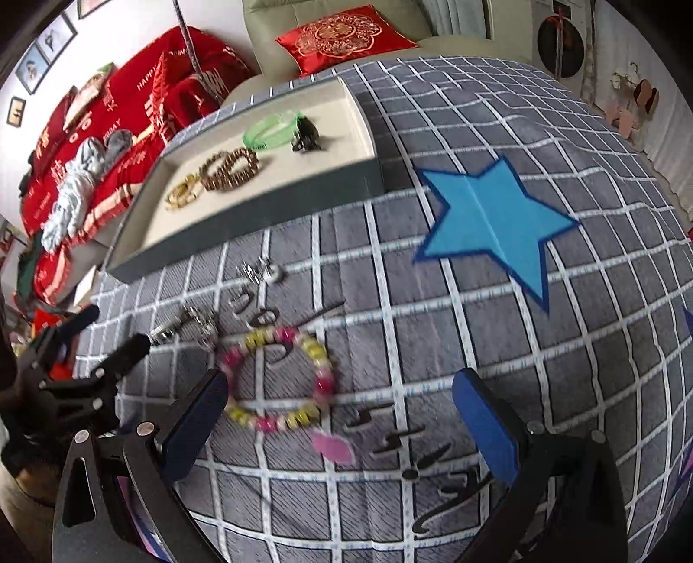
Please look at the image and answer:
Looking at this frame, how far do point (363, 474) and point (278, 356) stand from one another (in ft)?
0.266

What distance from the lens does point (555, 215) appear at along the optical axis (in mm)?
138

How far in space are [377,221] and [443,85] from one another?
0.829 ft

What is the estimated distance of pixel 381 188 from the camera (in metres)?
0.173

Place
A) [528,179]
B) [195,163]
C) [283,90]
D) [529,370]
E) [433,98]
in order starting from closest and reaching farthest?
[529,370]
[528,179]
[433,98]
[195,163]
[283,90]

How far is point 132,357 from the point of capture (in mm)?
134

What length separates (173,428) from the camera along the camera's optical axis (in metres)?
0.063

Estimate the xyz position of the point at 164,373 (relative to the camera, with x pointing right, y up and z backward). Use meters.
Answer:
(-0.134, -0.059, -0.167)

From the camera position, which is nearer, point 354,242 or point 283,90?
point 354,242

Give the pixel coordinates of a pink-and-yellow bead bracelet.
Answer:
(277,377)

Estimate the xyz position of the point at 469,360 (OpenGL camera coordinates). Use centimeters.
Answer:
(6.6, -3.3, -12.1)

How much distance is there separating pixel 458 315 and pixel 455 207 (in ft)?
0.254

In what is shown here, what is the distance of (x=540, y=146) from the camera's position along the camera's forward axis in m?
0.164

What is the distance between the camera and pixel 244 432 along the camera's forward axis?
13.4 cm

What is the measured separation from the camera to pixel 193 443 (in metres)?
0.070

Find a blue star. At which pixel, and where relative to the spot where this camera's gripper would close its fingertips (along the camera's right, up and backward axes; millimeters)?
(490,225), offset (96, 82, -20)

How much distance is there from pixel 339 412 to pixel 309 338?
0.044 meters

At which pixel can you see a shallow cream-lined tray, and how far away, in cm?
(241, 229), 19.2 cm

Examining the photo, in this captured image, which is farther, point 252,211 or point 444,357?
point 252,211

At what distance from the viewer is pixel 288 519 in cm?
10.5
